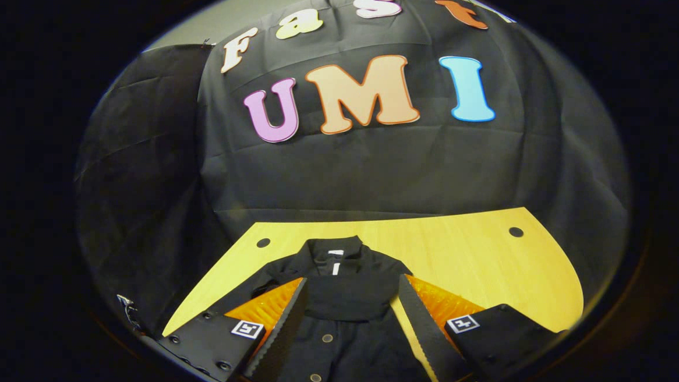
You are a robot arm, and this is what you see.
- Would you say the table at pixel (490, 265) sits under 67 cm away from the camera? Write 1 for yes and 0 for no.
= 1
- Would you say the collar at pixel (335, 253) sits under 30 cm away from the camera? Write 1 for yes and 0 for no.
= 0
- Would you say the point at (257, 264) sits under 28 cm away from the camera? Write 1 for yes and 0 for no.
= 0
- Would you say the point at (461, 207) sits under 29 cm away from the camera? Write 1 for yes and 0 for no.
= 0
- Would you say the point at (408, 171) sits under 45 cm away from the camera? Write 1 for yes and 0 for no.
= 0
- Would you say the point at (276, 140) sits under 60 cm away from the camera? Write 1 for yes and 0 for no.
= 0
